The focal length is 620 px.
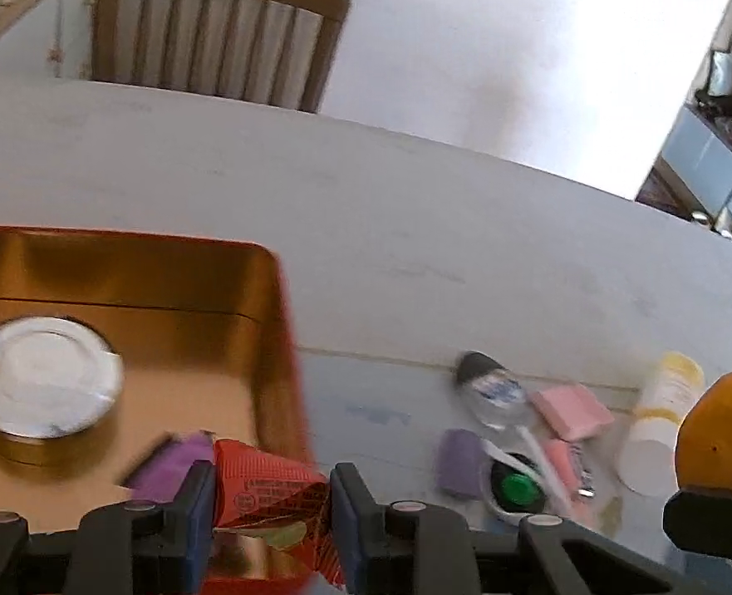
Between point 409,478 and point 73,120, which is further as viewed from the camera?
point 73,120

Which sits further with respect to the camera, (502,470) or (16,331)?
(502,470)

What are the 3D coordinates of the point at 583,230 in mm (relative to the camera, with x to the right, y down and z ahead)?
(212, -65, 574)

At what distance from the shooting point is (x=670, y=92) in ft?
4.259

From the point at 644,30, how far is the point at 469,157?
2.943ft

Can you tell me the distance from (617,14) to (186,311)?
121.3 centimetres

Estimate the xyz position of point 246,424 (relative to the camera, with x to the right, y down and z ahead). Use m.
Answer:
(-0.061, 0.065, 0.310)

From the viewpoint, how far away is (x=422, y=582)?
7.7 cm

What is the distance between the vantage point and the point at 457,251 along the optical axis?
0.484 meters

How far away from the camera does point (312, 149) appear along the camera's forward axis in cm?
53.5

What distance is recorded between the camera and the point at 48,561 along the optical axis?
0.080 meters

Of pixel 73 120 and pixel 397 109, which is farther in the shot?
pixel 397 109

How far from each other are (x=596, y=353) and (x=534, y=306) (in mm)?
59

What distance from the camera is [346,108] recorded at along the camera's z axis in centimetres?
125.4

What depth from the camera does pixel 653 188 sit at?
9.171 feet

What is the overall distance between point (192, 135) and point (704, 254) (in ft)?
1.843

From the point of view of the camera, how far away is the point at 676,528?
14.6cm

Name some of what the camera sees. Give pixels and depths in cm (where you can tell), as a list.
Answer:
- purple spiky toy (167, 469)
- round silver lid (46, 375): 25.7 cm
- chair (217, 24): 104.4 cm
- purple block (458, 470): 31.6 cm
- small clear bottle (483, 390)
- red crumpled packet (267, 495): 13.7 cm
